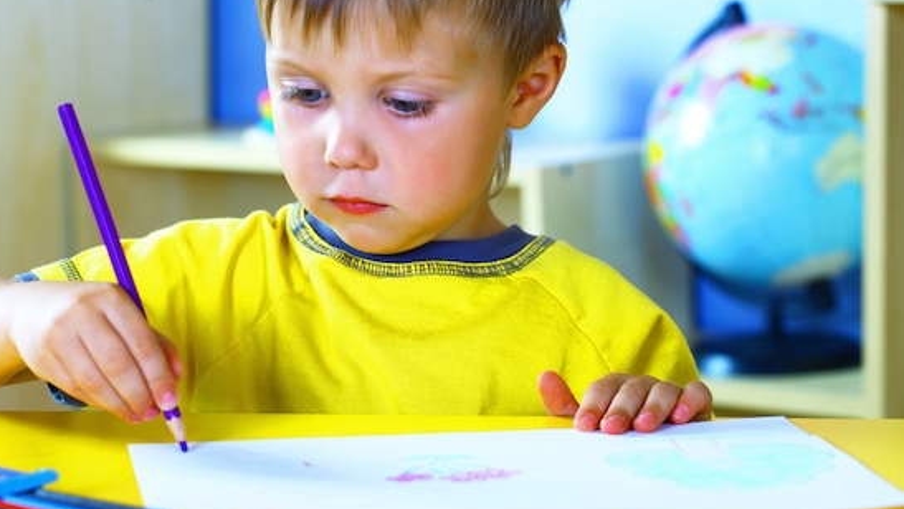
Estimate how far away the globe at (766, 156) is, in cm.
220.2
